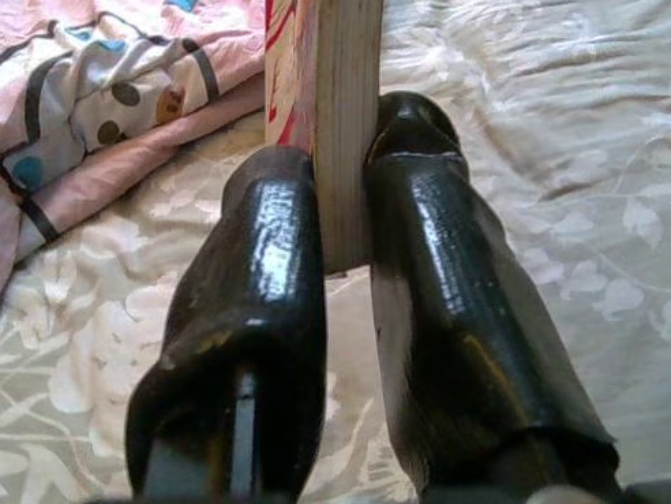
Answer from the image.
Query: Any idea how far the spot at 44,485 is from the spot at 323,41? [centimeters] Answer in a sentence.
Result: It's about 30.6 centimeters.
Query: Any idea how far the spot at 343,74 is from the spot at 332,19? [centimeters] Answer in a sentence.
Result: It's about 0.8 centimeters.
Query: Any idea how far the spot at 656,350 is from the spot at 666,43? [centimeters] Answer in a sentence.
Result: It's about 28.3 centimeters.
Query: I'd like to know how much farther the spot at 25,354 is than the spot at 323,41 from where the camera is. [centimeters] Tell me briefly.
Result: Just about 27.1 centimeters.
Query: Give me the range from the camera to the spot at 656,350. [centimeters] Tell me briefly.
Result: Somewhere near 28.7 centimeters.
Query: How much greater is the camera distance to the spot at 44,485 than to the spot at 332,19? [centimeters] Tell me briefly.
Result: Looks like 21.8 centimeters.
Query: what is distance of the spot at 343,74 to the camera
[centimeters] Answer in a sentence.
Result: I'd say 7.7 centimeters.
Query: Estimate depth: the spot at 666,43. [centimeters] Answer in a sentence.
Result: The depth is 43.4 centimeters.
